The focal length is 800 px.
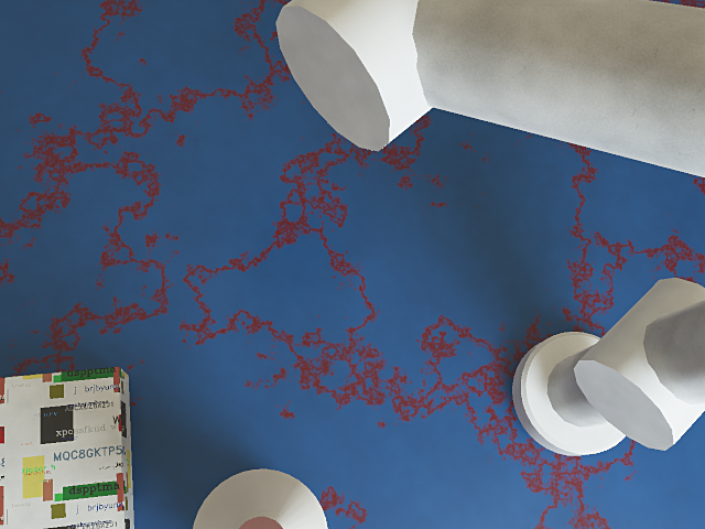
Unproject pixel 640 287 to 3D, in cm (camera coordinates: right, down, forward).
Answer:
(30.6, 2.4, 84.7)

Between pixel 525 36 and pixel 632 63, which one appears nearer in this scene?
pixel 632 63

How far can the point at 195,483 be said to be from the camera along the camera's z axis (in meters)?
0.741

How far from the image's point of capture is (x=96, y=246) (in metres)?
0.795

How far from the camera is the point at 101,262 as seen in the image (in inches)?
31.13

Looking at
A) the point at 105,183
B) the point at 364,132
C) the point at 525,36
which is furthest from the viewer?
the point at 105,183

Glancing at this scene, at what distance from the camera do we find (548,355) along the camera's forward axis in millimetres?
778

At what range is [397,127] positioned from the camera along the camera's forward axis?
16.28 inches

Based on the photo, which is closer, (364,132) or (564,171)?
(364,132)

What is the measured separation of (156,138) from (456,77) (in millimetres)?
518

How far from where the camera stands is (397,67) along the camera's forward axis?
15.40 inches

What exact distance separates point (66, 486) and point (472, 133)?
0.539 metres

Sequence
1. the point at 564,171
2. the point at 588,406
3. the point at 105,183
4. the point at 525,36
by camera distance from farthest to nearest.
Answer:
the point at 564,171 > the point at 105,183 > the point at 588,406 > the point at 525,36

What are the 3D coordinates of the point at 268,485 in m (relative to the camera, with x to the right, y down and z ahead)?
(-0.053, 0.140, 0.505)

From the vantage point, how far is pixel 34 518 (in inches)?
26.29

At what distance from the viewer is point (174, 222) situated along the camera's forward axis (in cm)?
81.1

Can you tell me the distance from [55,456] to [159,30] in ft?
1.517

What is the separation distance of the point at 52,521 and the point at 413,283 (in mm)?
400

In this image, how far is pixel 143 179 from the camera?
2.692 ft

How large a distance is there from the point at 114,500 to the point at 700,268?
0.637 meters

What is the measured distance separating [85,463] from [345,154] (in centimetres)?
40.0

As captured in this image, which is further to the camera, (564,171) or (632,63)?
(564,171)

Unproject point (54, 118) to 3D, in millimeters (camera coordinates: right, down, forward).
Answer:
(-309, -152, 829)
